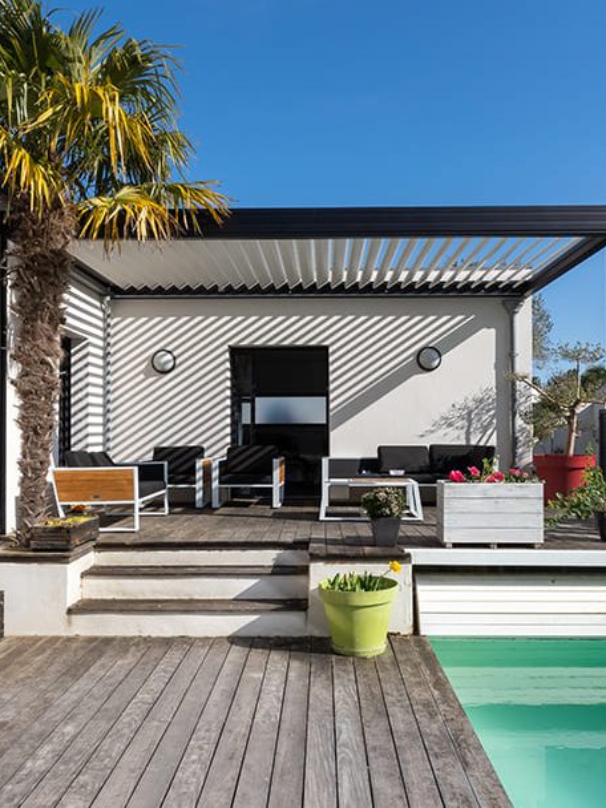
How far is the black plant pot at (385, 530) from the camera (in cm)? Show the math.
Opposite edges: (370, 522), (401, 522)
Real size ~ 22.7 cm
Size in the image = 401 - 370 = 31 px
Focal length ~ 690 px
Distance from the camera = focal length * real size / size in the image = 690 * 22.7 / 31 = 505.3 cm
